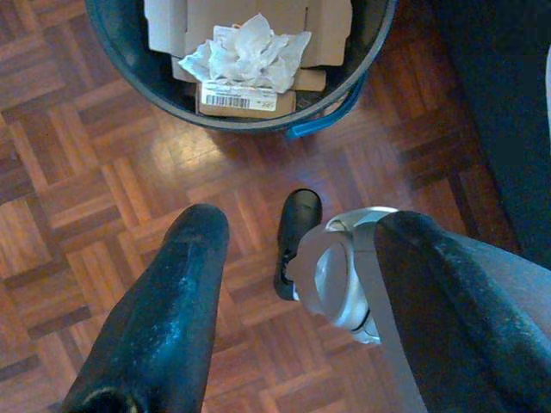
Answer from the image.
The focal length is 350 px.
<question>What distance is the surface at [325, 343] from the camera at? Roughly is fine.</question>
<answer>Estimated at 65 centimeters.</answer>
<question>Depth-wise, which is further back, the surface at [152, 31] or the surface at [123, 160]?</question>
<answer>the surface at [123, 160]</answer>
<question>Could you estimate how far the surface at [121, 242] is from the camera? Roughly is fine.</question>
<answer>Estimated at 64 centimeters.</answer>
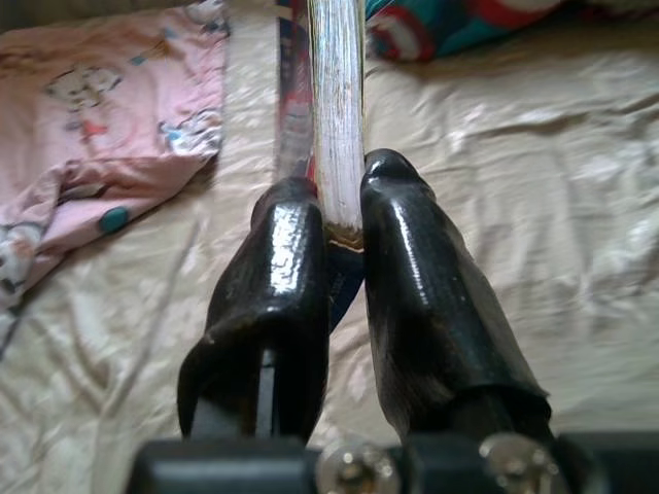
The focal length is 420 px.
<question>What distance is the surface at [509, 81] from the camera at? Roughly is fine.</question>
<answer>Estimated at 80 centimeters.</answer>
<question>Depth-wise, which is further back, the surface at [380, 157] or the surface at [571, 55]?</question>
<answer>the surface at [571, 55]</answer>
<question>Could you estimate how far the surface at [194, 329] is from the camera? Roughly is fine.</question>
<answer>Estimated at 50 centimeters.</answer>
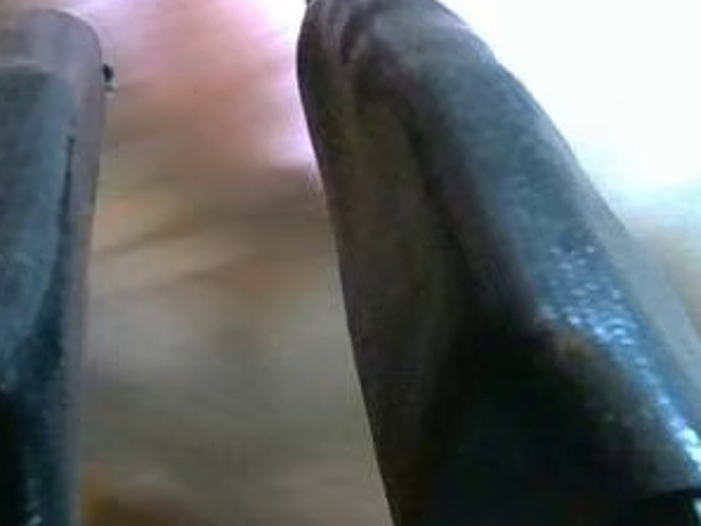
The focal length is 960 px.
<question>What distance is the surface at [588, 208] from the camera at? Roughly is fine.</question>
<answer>Estimated at 6 centimeters.</answer>
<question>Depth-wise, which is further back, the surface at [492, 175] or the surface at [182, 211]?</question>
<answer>the surface at [182, 211]</answer>
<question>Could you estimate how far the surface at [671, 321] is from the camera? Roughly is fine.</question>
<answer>Estimated at 6 centimeters.</answer>
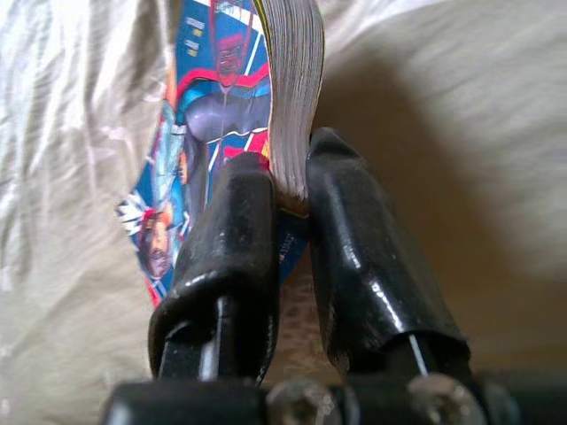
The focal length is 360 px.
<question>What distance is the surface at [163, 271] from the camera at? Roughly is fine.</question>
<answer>Estimated at 22 centimeters.</answer>
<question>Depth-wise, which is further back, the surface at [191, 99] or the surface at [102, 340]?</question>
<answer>the surface at [102, 340]</answer>
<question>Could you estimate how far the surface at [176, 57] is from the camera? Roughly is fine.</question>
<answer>Estimated at 20 centimeters.</answer>
